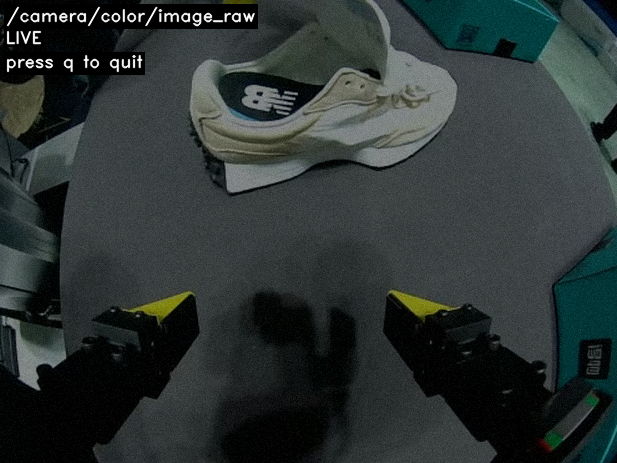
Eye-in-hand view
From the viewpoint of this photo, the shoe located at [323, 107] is 17.3 cm away.
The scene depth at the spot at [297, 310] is 22.8 cm.
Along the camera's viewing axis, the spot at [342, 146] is 22.0 cm out.
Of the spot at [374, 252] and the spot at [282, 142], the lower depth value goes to the spot at [282, 142].
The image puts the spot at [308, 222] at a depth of 24.9 cm.
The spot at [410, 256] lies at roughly 24.0 cm from the camera.
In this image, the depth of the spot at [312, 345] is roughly 22.0 cm.
